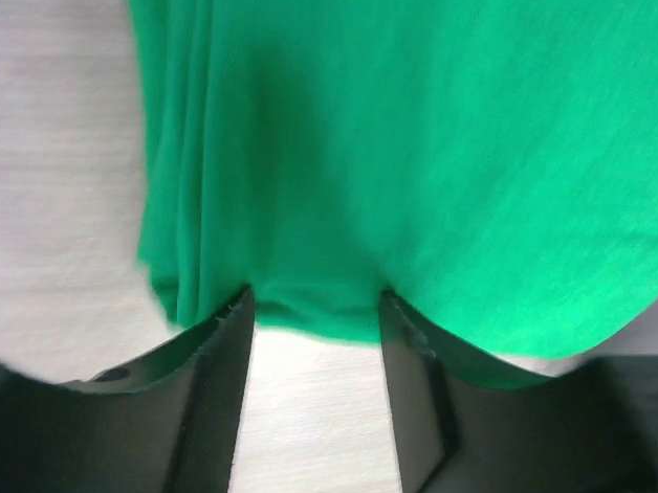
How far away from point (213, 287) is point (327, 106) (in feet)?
0.243

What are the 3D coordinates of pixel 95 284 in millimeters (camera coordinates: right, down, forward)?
(-82, 13, 144)

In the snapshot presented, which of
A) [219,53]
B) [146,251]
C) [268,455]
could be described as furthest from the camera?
[268,455]

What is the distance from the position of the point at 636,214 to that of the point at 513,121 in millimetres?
80

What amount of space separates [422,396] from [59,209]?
11.9 centimetres

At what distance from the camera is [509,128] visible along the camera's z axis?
0.142 metres

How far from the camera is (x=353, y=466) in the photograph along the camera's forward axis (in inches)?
10.31

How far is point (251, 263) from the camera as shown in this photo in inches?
5.82

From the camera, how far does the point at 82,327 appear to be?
6.02 inches

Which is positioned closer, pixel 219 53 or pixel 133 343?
pixel 219 53

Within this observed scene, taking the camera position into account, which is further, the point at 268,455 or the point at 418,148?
the point at 268,455

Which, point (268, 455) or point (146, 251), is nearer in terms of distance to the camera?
point (146, 251)

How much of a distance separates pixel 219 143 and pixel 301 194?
32 millimetres

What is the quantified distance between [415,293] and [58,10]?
0.486 ft

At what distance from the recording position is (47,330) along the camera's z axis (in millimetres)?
151

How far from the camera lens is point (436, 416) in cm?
7.4

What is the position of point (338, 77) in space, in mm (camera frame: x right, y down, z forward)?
(3, -50, 121)

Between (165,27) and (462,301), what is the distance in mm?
153

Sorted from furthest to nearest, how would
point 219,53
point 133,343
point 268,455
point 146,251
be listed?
point 268,455
point 133,343
point 146,251
point 219,53

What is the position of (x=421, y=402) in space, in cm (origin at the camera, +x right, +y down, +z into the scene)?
(1.9, 3.2, 8.5)

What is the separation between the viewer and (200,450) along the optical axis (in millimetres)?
78

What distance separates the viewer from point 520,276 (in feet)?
0.598

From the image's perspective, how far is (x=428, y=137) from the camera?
5.37 inches
